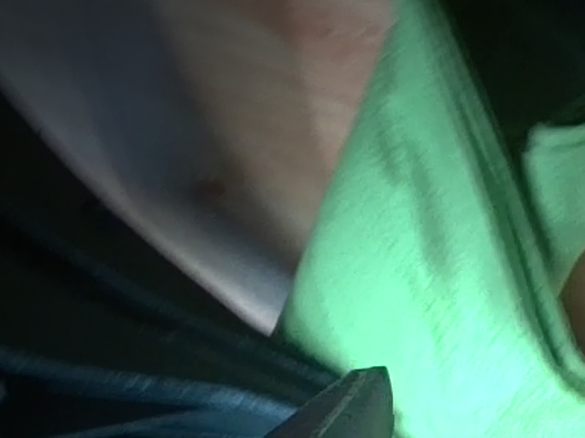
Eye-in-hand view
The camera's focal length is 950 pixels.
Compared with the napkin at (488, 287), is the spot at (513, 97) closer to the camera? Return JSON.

{"value": true}

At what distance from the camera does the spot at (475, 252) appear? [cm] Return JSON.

{"value_cm": 15.9}

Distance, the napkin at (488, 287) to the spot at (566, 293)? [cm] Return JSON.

{"value_cm": 1.8}

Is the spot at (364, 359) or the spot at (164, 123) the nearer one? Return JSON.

{"value": "spot at (364, 359)"}

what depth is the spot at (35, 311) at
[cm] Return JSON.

{"value_cm": 19.2}

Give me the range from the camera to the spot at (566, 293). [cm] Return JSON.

{"value_cm": 17.0}

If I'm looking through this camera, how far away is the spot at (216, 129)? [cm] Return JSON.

{"value_cm": 22.4}

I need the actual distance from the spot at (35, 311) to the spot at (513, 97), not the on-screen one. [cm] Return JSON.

{"value_cm": 10.1}

